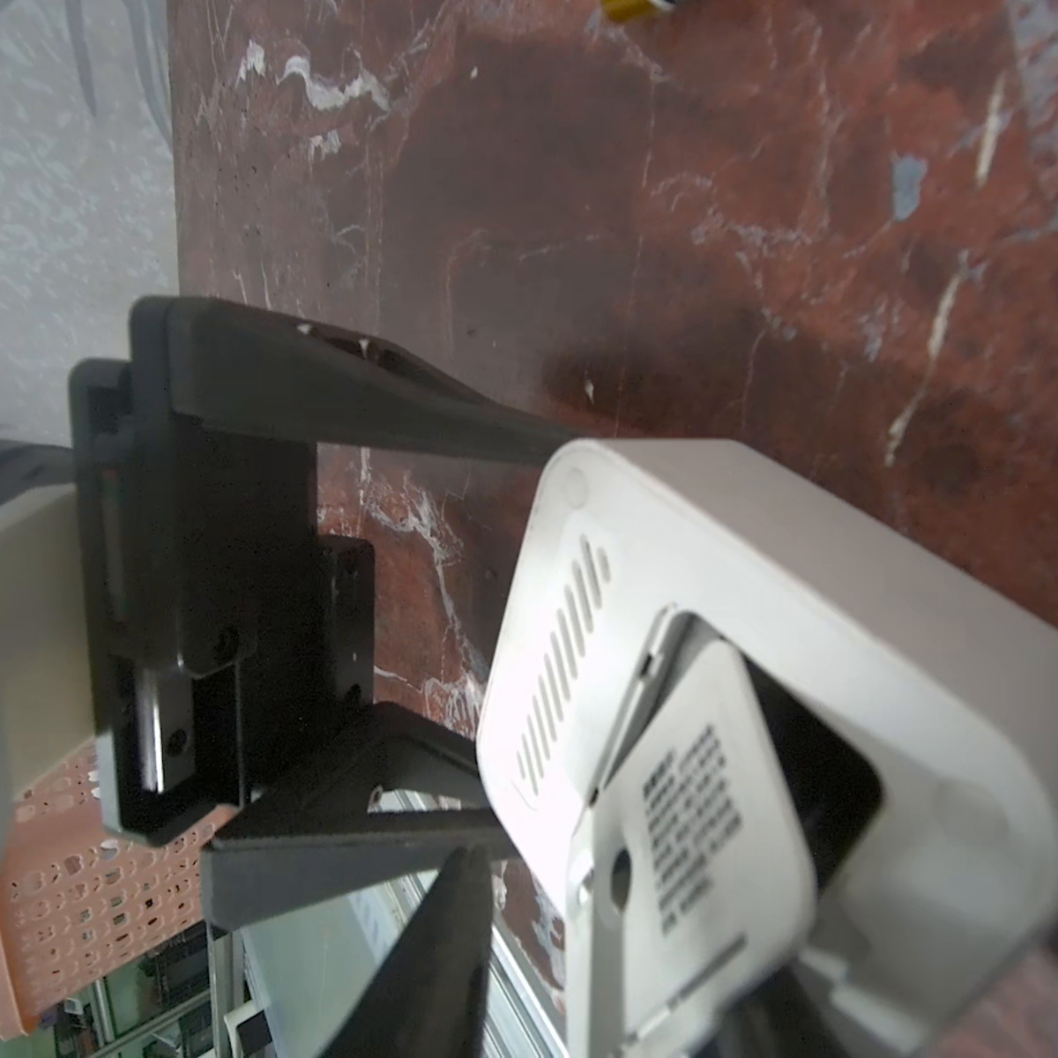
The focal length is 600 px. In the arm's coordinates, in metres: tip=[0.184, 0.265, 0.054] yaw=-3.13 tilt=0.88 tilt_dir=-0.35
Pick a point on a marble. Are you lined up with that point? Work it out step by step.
Marble: at (1031, 258)
Spot straight below the gripper: (583, 871)
Error right in the picture ≈ 0.037 m
Error up in the picture ≈ 0.088 m
Picture right, in the arm's axes = (cos(yaw), sin(yaw)) = (cos(-3.13), sin(-3.13)) = (-1.000, -0.012)
Picture up, in the arm's axes = (-sin(yaw), cos(yaw)) = (0.012, -1.000)
Move = error right * picture right + error up * picture up = 0.037 * (-1.000, -0.012) + 0.088 * (0.012, -1.000) = (-0.036, -0.088) m
New position = tip + move = (0.184, 0.265) + (-0.036, -0.088) = (0.148, 0.177) m
Length of the move = sqrt((-0.036)^2 + (-0.088)^2) = 0.095 m
Lined up (within 0.02 m)? 0.095 >= 0.02, so no
